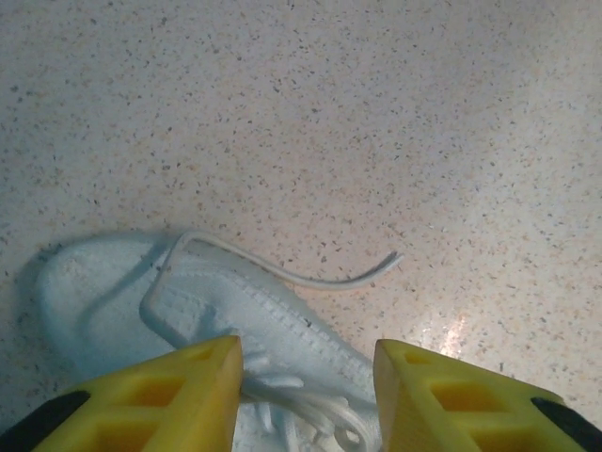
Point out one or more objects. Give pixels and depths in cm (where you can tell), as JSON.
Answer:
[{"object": "white sneaker", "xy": [179, 301], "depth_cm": 17.7}, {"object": "speckled worktop", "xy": [376, 113], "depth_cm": 27.7}, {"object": "loose lace", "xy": [347, 284]}]

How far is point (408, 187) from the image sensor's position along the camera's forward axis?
0.853 feet

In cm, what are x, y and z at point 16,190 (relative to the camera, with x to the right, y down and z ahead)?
(-16.1, -2.0, 20.5)

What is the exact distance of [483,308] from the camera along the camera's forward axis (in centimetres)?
24.0

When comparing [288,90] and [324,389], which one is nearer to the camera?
[324,389]

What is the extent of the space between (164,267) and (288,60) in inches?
7.26

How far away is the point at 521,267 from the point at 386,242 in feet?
0.336

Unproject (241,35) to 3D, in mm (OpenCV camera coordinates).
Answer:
(-45, -144, 276)

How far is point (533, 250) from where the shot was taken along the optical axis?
0.264m

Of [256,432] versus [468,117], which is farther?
[468,117]

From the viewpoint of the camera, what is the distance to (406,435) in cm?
6.6

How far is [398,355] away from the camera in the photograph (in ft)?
0.262

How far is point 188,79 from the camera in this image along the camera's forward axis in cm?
25.3

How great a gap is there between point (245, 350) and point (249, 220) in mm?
88

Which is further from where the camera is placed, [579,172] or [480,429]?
[579,172]

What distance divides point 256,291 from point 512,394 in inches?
5.31

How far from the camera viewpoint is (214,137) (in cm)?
24.2

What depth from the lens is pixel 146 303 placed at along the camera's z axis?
0.574 feet
